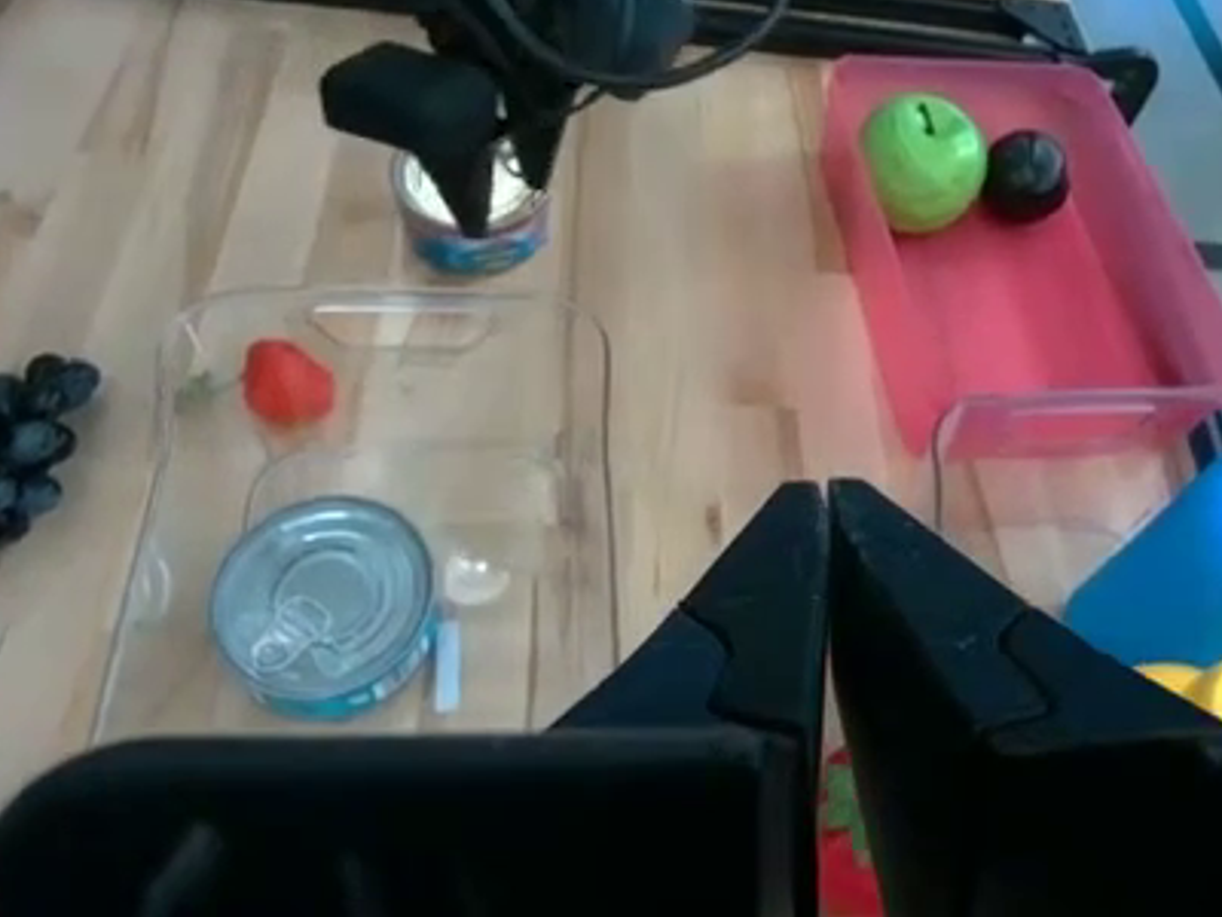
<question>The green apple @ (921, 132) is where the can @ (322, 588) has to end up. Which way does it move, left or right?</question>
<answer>Right.</answer>
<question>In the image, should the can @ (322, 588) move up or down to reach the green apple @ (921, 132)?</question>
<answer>Up.</answer>
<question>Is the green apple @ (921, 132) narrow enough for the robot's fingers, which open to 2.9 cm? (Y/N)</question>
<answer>N.</answer>
